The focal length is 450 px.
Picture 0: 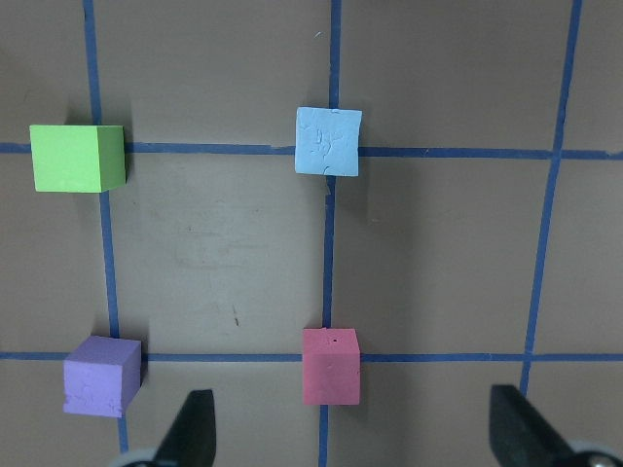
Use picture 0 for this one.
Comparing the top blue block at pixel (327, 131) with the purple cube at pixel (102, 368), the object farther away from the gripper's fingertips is the purple cube.
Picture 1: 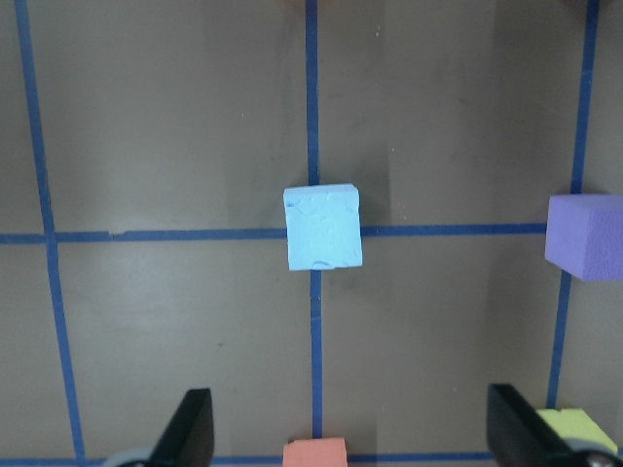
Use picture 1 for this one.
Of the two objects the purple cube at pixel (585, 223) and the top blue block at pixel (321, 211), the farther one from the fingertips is the purple cube.
